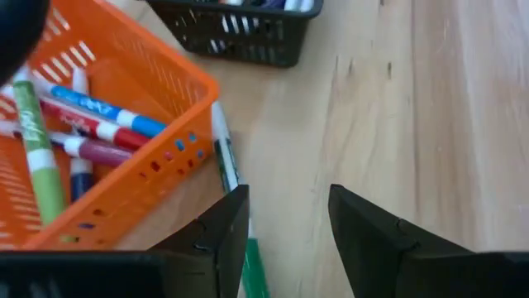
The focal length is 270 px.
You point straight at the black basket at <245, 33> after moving 1 inch left and 3 inches up.
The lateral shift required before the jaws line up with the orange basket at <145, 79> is 3 inches left.
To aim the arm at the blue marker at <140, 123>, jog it 3 inches left and 1 inch up.
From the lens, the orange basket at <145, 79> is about 7 inches away.
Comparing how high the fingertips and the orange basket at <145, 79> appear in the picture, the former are lower.
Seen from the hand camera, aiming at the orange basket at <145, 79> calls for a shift up.
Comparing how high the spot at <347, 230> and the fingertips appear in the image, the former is lower.
